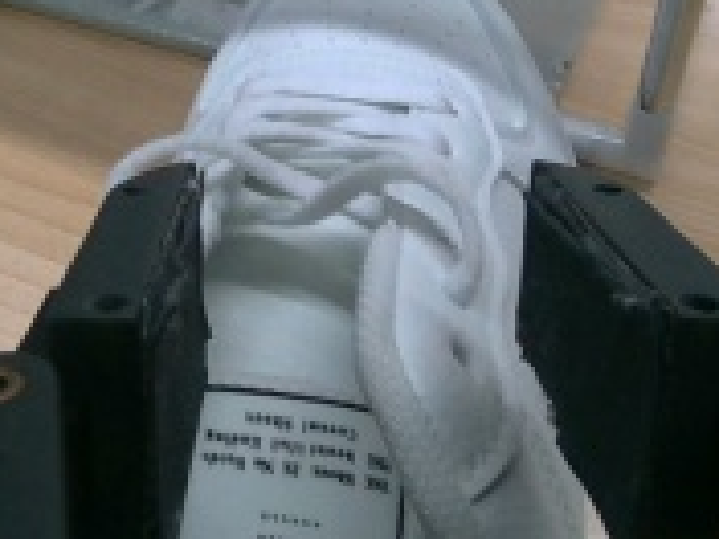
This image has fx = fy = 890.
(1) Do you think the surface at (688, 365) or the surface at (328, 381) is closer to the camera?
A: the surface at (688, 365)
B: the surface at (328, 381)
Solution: A: the surface at (688, 365)
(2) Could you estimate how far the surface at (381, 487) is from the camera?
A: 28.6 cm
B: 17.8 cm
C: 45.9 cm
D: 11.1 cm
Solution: D: 11.1 cm
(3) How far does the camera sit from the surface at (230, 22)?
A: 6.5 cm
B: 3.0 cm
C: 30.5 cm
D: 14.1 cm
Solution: C: 30.5 cm
